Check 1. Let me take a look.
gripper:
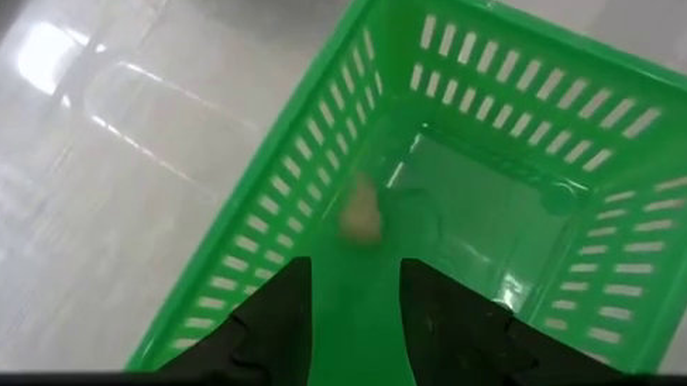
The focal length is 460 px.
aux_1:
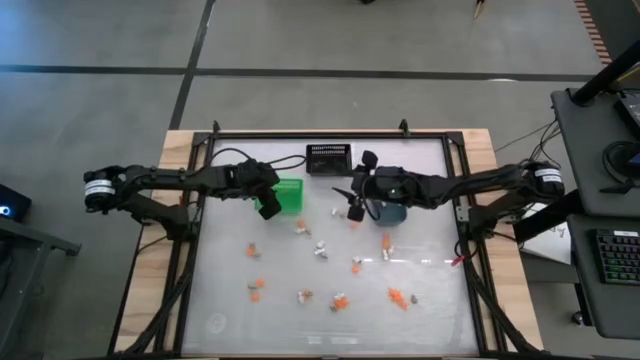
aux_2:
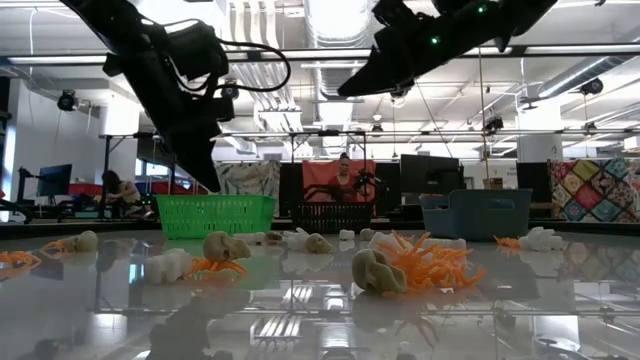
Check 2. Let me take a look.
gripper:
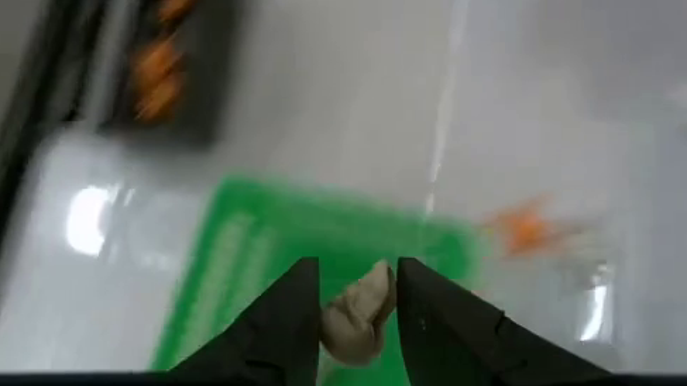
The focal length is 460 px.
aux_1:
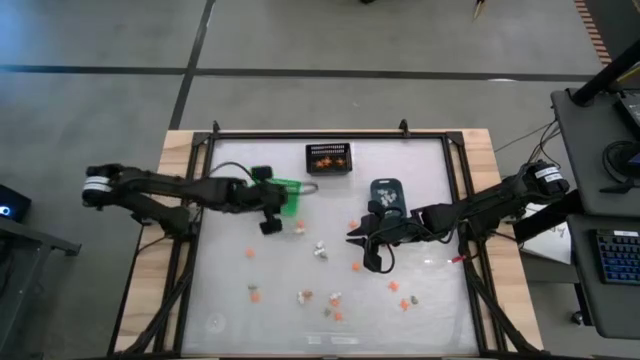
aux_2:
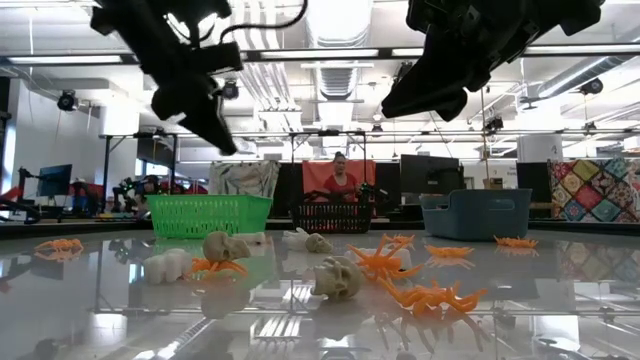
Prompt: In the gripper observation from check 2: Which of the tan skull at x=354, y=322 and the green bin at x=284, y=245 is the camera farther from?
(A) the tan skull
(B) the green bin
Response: B

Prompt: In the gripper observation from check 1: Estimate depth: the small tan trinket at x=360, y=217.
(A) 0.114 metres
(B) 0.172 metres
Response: B

